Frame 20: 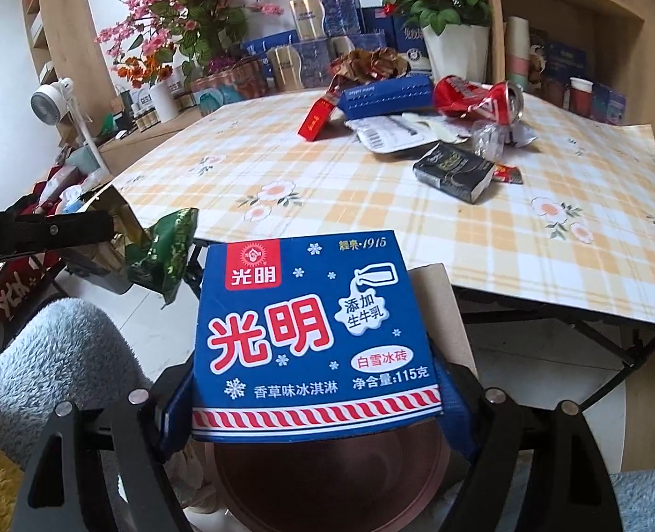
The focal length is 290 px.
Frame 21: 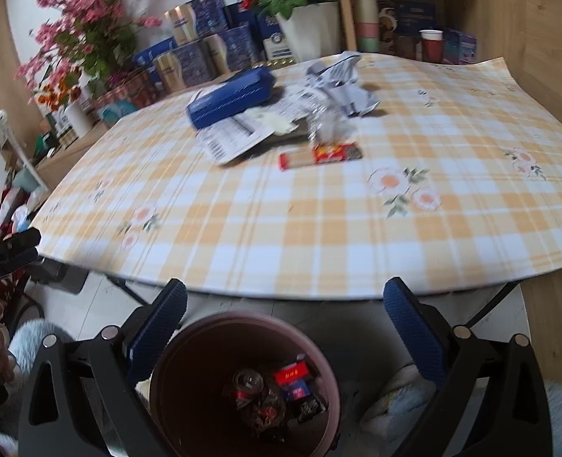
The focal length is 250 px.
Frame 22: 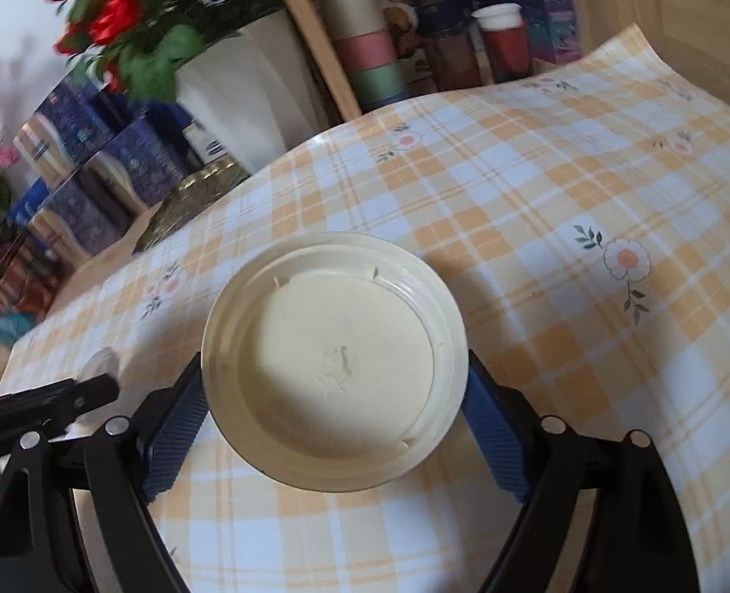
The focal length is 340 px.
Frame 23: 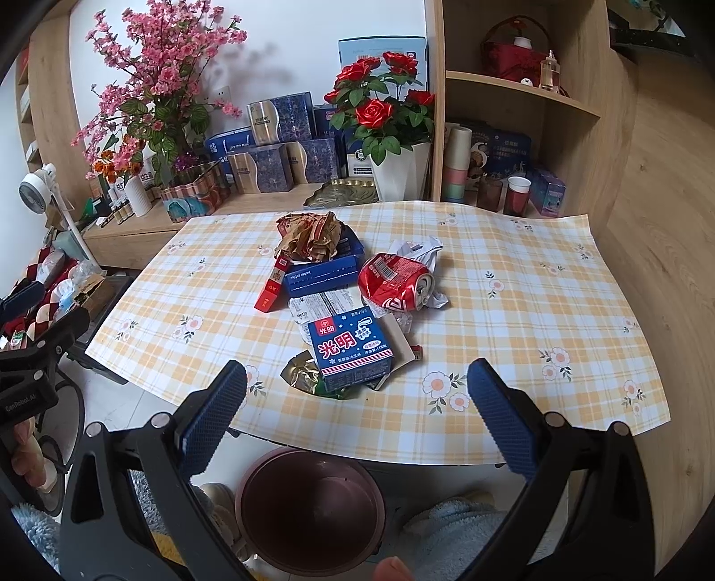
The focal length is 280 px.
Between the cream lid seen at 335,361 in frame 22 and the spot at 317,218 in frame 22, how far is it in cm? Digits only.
17.4

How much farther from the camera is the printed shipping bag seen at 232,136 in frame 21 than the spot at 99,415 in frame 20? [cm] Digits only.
21.3

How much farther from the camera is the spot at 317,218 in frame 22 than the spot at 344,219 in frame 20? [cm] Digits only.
3.7

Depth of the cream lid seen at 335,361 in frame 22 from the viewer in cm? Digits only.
11.8

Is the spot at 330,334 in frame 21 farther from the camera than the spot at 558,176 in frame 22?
Yes

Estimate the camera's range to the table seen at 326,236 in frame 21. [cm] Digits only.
18.6

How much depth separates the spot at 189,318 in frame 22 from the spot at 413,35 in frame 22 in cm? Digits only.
17.8

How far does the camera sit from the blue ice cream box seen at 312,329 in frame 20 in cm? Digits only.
9.8

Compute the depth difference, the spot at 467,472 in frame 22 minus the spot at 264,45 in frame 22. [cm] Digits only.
-15.0

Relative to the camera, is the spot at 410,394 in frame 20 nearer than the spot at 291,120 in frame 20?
Yes

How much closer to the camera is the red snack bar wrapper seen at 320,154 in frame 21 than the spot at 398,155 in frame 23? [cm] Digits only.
35.7

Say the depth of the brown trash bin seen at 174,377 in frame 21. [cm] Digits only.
30.0

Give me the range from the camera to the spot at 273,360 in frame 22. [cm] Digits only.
11.8

